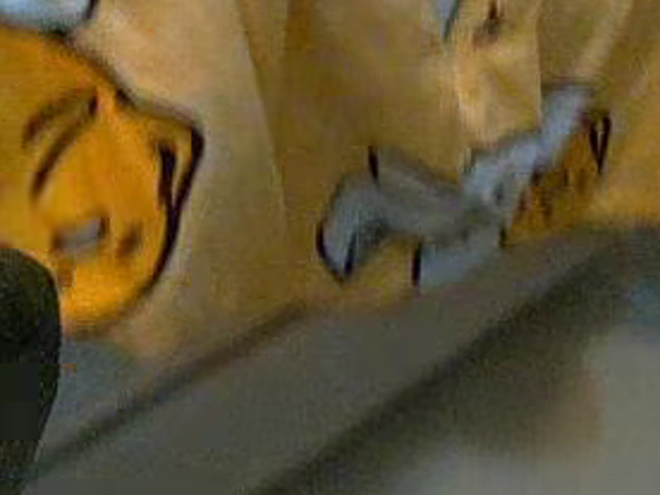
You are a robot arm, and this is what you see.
What depth would a depth sensor at the camera report for pixel column 242, row 261? In m, please. 0.43 m
Estimate depth: pixel column 60, row 84. In m, please. 0.38 m
If I'm looking through this camera, how far away is pixel column 331, row 288? In m, please. 0.59 m
What's the distance to pixel column 498, row 149 from the camera position? In m, please. 0.55 m
